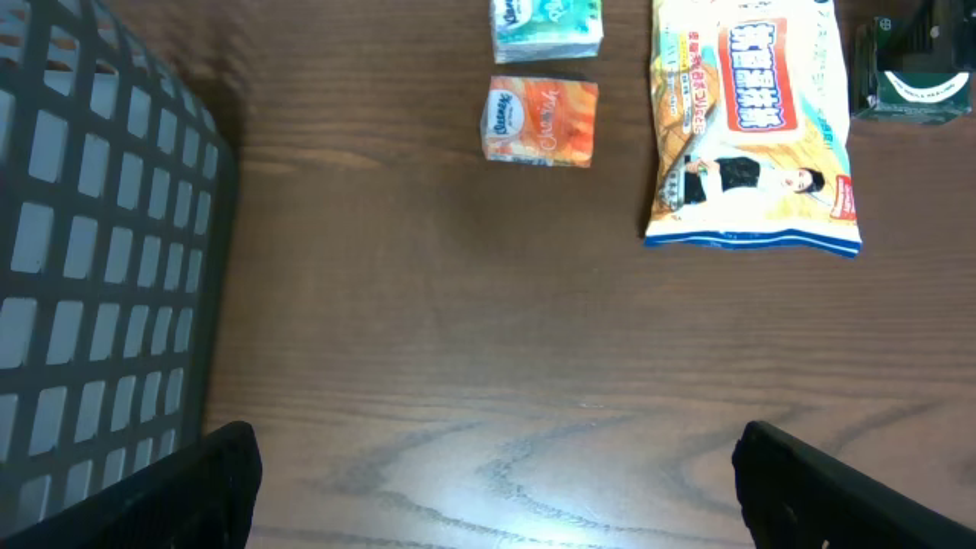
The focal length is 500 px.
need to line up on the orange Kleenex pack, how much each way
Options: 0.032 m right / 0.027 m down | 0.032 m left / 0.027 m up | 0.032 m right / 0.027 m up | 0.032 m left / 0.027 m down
0.032 m right / 0.027 m up
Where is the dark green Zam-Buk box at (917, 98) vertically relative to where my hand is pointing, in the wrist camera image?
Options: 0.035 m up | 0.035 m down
0.035 m up
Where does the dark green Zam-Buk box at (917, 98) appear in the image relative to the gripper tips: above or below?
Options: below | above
above
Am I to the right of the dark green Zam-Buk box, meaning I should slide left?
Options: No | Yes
No
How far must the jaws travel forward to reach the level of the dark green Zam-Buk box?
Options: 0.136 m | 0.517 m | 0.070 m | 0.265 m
0.265 m
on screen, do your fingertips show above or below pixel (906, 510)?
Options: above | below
above
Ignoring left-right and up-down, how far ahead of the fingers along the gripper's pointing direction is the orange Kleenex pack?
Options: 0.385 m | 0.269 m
0.269 m
